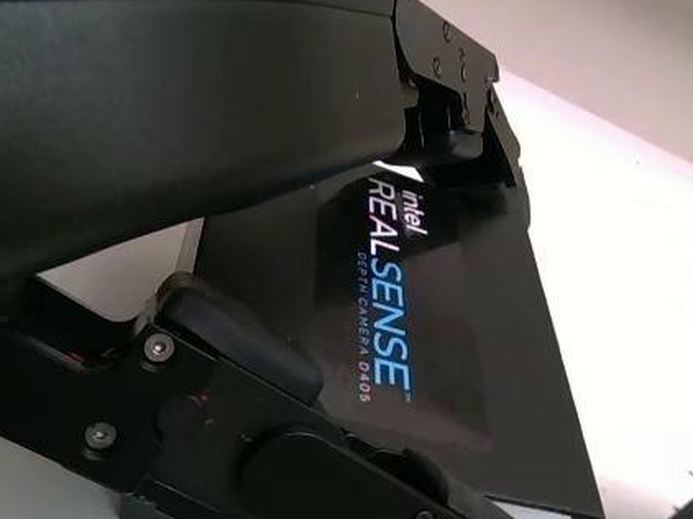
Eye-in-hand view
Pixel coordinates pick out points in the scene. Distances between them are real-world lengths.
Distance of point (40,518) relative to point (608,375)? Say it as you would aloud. Eighteen centimetres
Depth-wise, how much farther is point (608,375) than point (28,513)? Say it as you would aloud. Eleven centimetres
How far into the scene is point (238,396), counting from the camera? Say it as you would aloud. Eight centimetres
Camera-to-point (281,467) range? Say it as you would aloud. Eight centimetres
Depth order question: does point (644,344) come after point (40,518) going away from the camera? Yes
